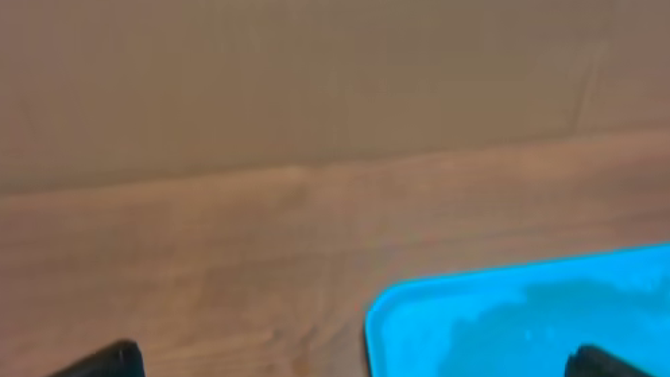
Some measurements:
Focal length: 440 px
What's the distance between pixel 549,197 and pixel 108,73, in inches?

20.8 in.

what is distance between pixel 448,51 and pixel 367,282
(in inches)

11.2 in.

When you look at this picture and think about how far things are from the camera, which would you say is nearer, pixel 64,202 or pixel 367,282?

Pixel 367,282.

In three-dimensional space, how far apart are pixel 64,202 and pixel 395,113, in inches?

17.4 in.

From the camera, how far is pixel 549,197, in inches?

19.6 in.

What is the distance between the camera and pixel 108,73, in inches?

20.4 in.

